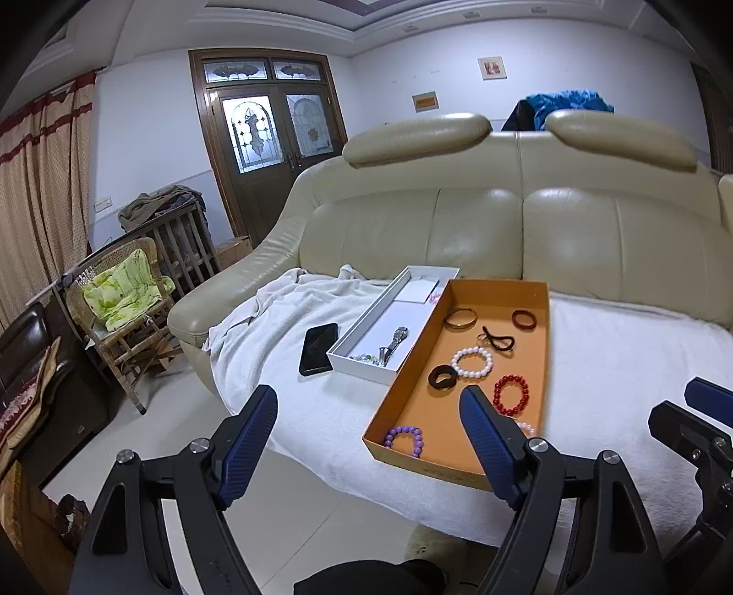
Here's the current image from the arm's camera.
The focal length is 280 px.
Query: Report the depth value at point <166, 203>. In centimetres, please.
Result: 156.4 cm
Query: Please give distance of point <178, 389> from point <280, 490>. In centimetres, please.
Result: 90.1 cm
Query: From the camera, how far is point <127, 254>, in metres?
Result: 1.199 m
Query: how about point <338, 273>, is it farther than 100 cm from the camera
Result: No
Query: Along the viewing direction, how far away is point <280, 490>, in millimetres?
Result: 686 mm
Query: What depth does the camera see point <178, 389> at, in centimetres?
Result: 120.3 cm
